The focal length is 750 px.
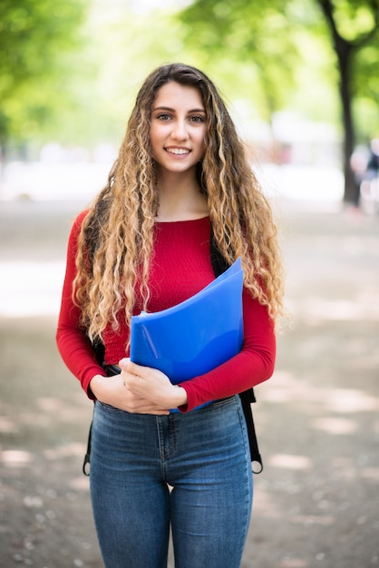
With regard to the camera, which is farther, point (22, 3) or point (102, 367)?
point (22, 3)

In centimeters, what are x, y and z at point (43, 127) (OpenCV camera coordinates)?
(-782, -841, 4016)

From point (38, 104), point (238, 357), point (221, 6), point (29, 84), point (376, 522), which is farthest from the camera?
point (38, 104)

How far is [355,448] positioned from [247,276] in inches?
127

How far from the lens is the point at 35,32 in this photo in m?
20.2

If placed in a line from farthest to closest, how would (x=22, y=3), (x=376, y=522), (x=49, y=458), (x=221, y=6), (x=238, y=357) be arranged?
1. (x=221, y=6)
2. (x=22, y=3)
3. (x=49, y=458)
4. (x=376, y=522)
5. (x=238, y=357)

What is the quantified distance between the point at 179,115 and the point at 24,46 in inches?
796

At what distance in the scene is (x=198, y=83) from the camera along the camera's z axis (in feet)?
7.28

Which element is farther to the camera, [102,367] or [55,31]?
[55,31]

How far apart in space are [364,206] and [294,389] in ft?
52.1

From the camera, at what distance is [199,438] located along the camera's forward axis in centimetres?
211

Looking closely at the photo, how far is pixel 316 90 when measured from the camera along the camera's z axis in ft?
134

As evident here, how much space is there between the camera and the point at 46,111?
38375 millimetres

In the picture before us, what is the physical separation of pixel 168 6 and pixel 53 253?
1516 cm

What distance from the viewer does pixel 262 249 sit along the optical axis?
7.33ft

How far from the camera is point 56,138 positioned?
176 ft

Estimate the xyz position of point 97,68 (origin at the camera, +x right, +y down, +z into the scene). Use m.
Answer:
(-4.00, -9.37, 32.50)

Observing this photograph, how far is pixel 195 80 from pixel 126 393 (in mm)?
935

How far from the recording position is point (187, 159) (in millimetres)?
2238

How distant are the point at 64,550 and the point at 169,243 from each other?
2255 mm

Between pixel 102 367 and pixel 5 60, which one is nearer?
pixel 102 367

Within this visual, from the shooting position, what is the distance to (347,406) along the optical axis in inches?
226

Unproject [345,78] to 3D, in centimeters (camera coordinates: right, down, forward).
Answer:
(402, -527, 1919)
